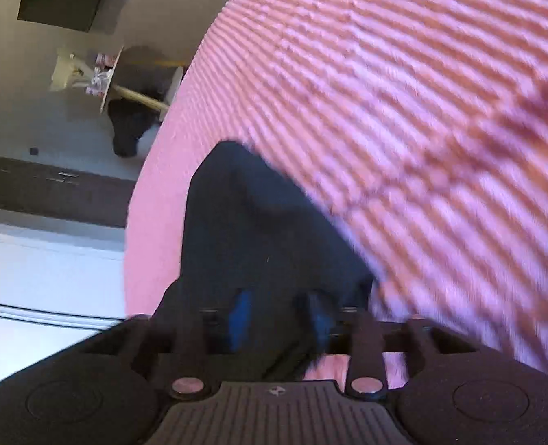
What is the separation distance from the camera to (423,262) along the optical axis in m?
0.141

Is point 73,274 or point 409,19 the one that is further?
point 73,274

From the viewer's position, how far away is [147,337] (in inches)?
3.02

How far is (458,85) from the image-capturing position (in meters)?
0.134

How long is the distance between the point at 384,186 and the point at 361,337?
11.0cm

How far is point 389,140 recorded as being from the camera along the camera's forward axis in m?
0.168

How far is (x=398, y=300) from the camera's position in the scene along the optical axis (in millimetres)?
149

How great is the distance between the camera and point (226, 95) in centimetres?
38.2

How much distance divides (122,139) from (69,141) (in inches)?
34.33

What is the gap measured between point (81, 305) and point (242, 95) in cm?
169.3

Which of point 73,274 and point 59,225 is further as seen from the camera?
point 59,225

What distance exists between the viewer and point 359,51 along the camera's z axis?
0.194 m

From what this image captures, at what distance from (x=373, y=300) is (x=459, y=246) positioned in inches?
2.20

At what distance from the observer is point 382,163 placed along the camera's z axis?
17.0cm

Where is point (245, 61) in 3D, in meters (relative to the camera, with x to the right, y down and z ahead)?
(-0.037, -0.203, 0.347)

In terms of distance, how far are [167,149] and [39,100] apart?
2.440 m

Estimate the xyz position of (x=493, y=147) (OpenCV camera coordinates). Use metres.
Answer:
(0.103, -0.036, 0.114)

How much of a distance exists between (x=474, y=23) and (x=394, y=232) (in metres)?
0.138

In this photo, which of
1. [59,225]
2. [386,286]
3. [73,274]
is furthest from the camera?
[59,225]

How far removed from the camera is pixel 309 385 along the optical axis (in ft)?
0.191

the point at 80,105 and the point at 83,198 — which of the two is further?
the point at 83,198

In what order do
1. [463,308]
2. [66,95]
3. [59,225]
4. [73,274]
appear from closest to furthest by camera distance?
1. [463,308]
2. [73,274]
3. [66,95]
4. [59,225]

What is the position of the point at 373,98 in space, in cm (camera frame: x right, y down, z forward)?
(6.4, -8.1, 18.1)
